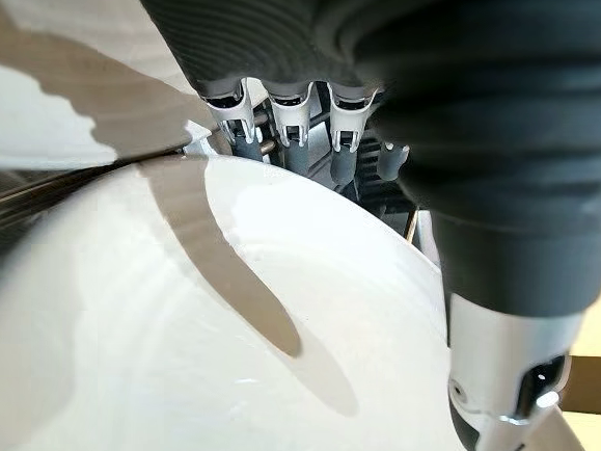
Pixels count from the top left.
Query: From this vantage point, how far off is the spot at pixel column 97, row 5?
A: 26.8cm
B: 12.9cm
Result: B
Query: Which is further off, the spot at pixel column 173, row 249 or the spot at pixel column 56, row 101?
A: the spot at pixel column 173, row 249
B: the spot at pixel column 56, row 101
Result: A
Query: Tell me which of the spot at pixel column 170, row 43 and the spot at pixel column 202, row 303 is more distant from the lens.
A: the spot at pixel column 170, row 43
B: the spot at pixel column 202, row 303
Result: B
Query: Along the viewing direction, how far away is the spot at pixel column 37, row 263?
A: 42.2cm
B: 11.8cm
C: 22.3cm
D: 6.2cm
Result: B
